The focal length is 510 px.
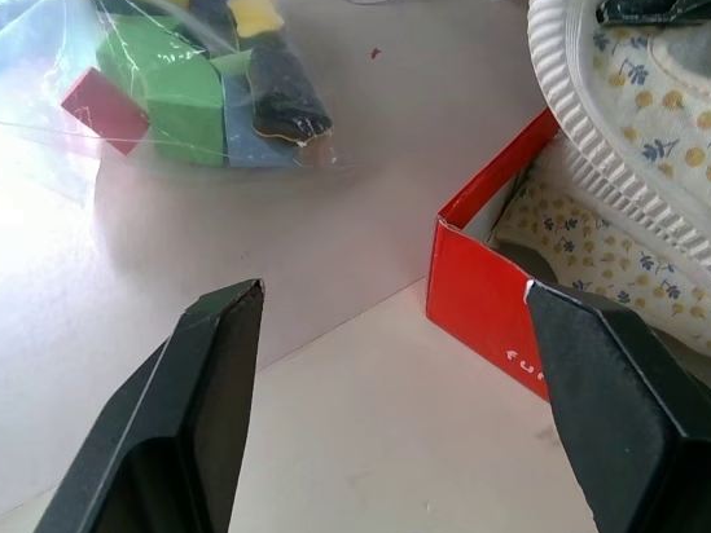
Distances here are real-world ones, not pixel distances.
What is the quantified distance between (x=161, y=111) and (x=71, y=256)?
103mm

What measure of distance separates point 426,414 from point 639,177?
135 mm

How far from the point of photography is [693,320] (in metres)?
0.213

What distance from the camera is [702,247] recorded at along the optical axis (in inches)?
6.71

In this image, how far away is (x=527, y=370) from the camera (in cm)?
23.5

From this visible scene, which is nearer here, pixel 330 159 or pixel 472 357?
pixel 472 357

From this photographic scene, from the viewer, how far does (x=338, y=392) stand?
0.807 feet

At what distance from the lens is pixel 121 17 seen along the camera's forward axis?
11.77 inches

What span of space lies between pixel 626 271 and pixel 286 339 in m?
0.167

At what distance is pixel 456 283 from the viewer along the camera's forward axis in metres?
0.233

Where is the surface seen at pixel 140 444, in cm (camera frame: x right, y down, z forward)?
(-2.6, 2.2, 6.1)

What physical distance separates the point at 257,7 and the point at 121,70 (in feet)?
0.388

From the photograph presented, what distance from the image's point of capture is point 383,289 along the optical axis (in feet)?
0.924

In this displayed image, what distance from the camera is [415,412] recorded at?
23.8cm

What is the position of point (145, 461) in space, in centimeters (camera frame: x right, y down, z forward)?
(-2.6, 2.4, 6.1)

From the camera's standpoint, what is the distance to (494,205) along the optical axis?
26.4 centimetres

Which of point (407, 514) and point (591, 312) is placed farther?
point (407, 514)

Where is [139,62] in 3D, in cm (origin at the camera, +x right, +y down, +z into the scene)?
(-12.8, -12.1, 30.1)

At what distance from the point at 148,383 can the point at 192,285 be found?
0.230 meters

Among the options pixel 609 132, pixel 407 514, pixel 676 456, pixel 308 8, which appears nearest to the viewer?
pixel 676 456

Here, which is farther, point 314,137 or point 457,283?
point 314,137

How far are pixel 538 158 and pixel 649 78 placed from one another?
10.9cm

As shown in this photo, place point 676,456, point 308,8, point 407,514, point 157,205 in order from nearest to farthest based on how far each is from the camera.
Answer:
point 676,456 → point 407,514 → point 157,205 → point 308,8
